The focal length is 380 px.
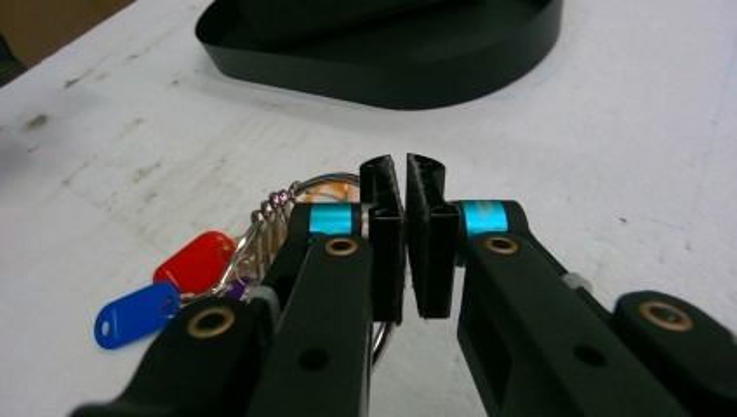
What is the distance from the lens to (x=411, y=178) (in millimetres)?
107

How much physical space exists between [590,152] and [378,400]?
5.40 inches

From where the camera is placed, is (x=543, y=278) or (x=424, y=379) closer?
(x=543, y=278)

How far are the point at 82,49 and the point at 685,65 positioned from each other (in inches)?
23.77

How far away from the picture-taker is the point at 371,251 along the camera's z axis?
7.4cm

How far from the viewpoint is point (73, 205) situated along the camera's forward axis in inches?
10.09

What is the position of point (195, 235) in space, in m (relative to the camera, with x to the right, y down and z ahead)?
(-0.094, 0.015, 0.204)

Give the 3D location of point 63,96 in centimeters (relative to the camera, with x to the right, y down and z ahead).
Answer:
(-31.8, -11.6, 39.1)

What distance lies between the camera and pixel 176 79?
339 mm

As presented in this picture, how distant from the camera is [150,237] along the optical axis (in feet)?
0.700

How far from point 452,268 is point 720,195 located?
0.124m

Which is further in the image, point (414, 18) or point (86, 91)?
point (86, 91)

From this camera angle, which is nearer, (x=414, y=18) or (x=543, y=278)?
(x=543, y=278)

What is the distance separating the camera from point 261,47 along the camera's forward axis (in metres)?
0.323

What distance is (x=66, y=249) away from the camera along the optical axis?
22.8cm

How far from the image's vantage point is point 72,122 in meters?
0.344

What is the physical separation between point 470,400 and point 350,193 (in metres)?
0.104
